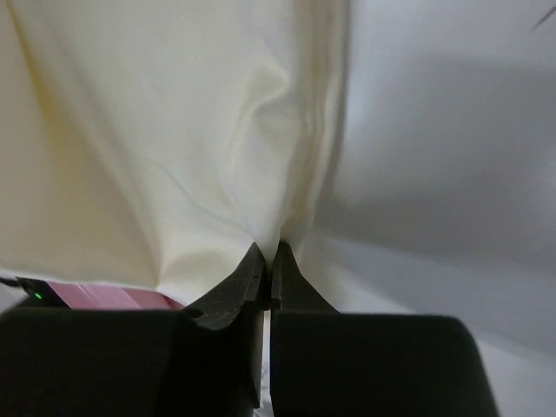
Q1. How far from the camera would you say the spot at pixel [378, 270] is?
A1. 14.4 cm

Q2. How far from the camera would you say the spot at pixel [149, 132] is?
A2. 16.4 cm

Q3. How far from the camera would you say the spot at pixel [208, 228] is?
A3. 17.9 cm

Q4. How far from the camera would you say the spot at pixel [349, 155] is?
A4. 11.8 cm

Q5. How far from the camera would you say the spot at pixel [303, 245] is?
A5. 15.6 cm

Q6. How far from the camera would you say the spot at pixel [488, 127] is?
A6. 9.1 cm

